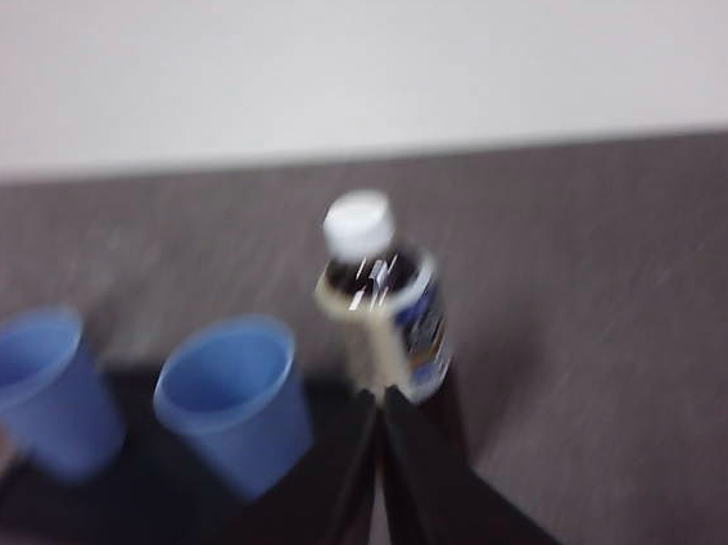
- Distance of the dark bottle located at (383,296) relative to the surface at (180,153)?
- About 65.7 centimetres apart.
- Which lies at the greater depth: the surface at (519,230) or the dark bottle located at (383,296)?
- The surface at (519,230) lies farther out.
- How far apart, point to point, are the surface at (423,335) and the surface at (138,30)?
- About 64.5 centimetres.
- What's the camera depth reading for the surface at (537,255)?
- Its depth is about 54.1 centimetres.
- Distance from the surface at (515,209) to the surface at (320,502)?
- approx 56.2 centimetres
